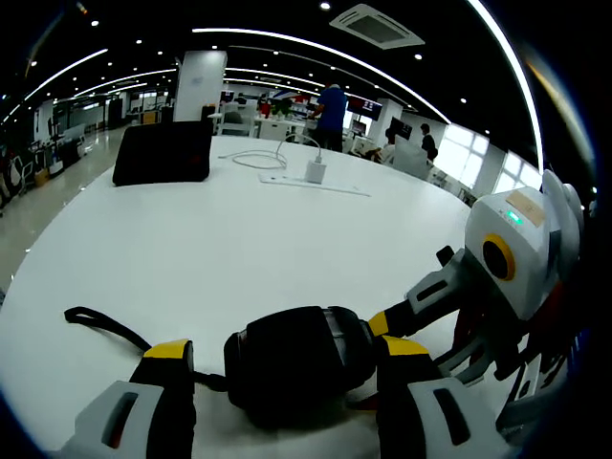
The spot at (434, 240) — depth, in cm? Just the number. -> 39.8
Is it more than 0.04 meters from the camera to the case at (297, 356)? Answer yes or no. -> Yes
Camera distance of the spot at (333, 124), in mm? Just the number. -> 2665
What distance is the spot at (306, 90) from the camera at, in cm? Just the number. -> 507.4
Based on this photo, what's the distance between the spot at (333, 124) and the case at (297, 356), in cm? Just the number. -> 322.2
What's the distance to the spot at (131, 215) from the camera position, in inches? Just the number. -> 9.5
